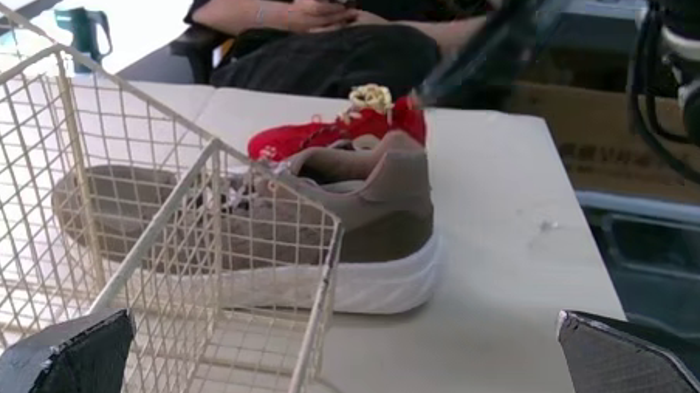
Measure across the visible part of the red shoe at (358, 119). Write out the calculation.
True size: about 14.1 cm
Edges: (266, 130), (421, 112)
Size in pixels = sqrt((421 - 266)^2 + (130 - 112)^2) = 156 px
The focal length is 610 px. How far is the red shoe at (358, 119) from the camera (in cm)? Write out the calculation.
Distance = focal length * true size / size in pixels = 610 * 14.1 / 156 = 55.1 cm
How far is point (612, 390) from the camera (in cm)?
8.4
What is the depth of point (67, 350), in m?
0.076
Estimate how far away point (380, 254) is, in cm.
38.8
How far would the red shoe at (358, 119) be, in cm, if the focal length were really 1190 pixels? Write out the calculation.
Distance = focal length * true size / size in pixels = 1190 * 14.1 / 156 = 107.6 cm
